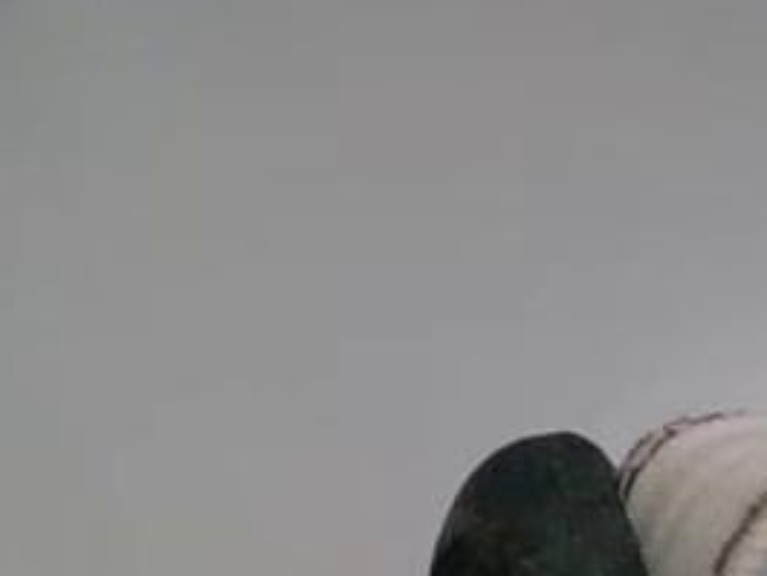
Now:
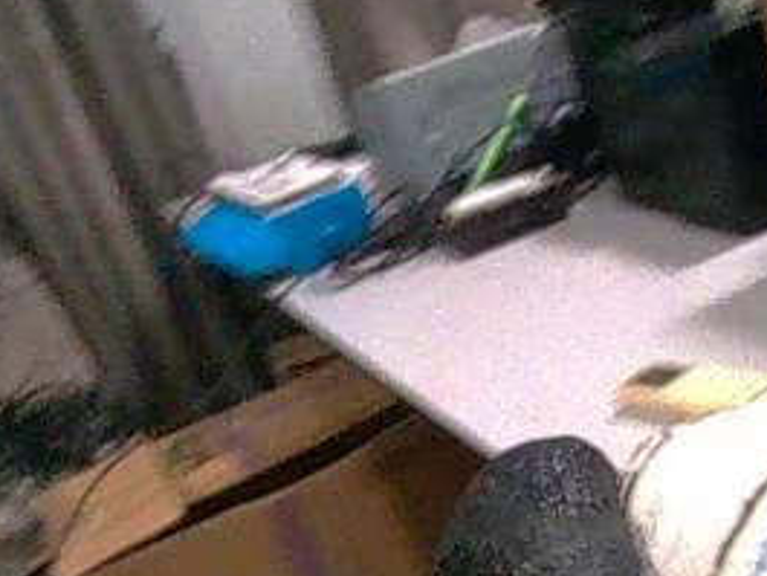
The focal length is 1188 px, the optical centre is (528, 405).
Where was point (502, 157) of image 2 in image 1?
out of view
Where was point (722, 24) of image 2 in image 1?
out of view
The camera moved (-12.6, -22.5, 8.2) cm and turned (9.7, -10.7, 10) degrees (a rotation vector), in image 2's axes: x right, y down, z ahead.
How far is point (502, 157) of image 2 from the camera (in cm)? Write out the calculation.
Same point in image 1: out of view, so can't triangulate
Depth ≈ 142.4 cm
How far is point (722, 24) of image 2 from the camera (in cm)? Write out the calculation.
Same point in image 1: out of view, so can't triangulate
Depth ≈ 104.7 cm
